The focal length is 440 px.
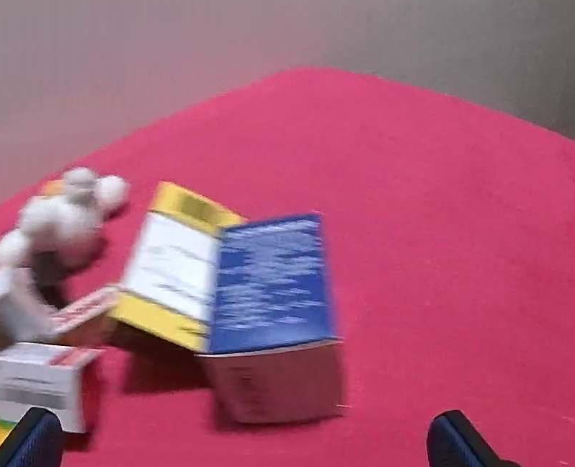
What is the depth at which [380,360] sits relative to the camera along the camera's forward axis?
0.202m

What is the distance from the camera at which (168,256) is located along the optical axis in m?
0.224

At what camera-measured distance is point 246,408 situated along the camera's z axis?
6.86 inches

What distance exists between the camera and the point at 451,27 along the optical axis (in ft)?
2.429

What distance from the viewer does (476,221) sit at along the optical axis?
270mm

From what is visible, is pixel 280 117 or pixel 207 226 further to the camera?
pixel 280 117

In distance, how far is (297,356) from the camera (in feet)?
0.508

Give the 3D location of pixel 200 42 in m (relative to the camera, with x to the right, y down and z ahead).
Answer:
(-0.101, -0.238, 0.505)

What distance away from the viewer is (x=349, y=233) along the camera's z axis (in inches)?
11.09

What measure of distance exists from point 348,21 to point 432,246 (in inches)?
18.97

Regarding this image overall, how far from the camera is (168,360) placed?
22.1cm

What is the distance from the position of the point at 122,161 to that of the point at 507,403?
1.361 ft

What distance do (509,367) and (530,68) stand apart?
104.8 cm

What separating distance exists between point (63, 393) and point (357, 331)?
145 millimetres

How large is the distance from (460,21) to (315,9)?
35.7cm

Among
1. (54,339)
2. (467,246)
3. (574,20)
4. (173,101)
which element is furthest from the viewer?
(574,20)

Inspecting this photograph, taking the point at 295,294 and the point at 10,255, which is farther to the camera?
the point at 10,255

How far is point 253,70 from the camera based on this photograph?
0.561 meters

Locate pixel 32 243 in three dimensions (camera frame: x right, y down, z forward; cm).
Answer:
(-19.6, 0.4, 30.2)

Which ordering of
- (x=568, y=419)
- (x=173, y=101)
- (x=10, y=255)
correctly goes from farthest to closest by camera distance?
1. (x=173, y=101)
2. (x=10, y=255)
3. (x=568, y=419)

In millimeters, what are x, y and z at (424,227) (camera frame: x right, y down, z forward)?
(88, -5, 275)

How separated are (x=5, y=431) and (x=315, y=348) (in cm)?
15.1

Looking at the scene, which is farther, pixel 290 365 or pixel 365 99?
pixel 365 99
